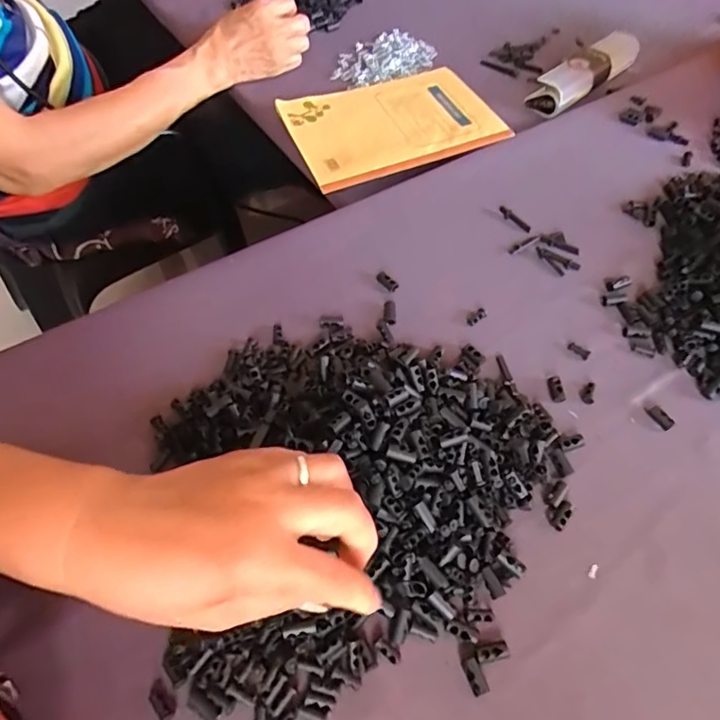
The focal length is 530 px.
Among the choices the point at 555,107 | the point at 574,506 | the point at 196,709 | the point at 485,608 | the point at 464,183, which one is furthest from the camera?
the point at 555,107

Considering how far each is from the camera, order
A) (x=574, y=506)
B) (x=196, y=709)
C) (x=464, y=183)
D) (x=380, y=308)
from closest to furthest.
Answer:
(x=196, y=709)
(x=574, y=506)
(x=380, y=308)
(x=464, y=183)

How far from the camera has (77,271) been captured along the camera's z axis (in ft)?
2.429

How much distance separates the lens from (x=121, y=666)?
0.935 feet

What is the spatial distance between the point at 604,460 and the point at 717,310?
16.2 centimetres

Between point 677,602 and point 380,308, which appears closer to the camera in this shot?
point 677,602

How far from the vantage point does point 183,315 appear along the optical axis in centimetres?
41.9

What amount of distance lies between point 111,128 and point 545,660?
1.909ft

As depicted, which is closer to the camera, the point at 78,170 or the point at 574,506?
the point at 574,506

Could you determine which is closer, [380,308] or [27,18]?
[380,308]

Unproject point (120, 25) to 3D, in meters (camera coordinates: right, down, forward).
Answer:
(-0.390, -0.544, 0.858)

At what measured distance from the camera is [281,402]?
0.344 meters

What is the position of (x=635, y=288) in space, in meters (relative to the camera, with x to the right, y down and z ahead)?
(0.227, -0.059, 0.435)

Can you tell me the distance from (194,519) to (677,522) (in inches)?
11.71

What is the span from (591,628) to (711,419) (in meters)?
0.178

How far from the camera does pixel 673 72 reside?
62.3 centimetres

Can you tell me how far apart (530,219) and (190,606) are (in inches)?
16.11

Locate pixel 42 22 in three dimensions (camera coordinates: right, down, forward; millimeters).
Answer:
(-373, -397, 619)

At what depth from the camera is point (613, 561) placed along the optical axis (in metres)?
0.323

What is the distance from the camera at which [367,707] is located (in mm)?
281

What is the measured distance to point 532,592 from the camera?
314mm

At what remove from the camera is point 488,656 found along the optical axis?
290 millimetres

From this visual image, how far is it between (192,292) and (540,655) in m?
0.345
